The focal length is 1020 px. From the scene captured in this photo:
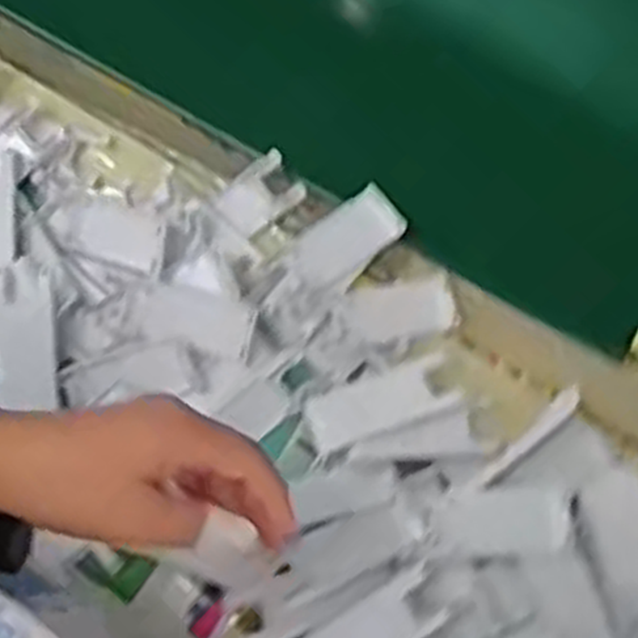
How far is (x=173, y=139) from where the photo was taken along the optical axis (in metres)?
0.711

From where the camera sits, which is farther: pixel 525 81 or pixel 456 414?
pixel 525 81

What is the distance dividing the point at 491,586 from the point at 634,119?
53.8 cm

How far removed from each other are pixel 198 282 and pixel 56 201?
0.124 metres

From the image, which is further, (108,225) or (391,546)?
(108,225)

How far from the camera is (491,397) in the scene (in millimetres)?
670

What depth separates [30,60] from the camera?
0.748 m

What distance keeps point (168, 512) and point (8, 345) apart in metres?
0.263

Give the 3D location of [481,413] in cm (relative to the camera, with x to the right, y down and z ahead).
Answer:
(10.7, 6.2, 66.8)

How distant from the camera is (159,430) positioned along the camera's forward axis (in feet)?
1.449

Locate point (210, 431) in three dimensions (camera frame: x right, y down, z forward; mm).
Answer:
(-48, 50, 451)

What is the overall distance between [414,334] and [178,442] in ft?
0.869

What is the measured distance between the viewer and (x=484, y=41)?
1077 mm

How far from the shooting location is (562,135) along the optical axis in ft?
3.380

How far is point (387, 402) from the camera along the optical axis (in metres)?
0.643

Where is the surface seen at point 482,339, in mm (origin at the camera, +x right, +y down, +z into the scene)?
(111, 14, 685)

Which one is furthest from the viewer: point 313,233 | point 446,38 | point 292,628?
point 446,38

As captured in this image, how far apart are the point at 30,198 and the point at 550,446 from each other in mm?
385

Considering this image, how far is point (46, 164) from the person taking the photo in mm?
700

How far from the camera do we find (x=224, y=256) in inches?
26.33

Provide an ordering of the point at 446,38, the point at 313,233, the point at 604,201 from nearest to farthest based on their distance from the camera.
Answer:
1. the point at 313,233
2. the point at 604,201
3. the point at 446,38

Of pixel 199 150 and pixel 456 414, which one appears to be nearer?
pixel 456 414

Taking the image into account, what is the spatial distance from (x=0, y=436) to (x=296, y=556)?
0.809 ft
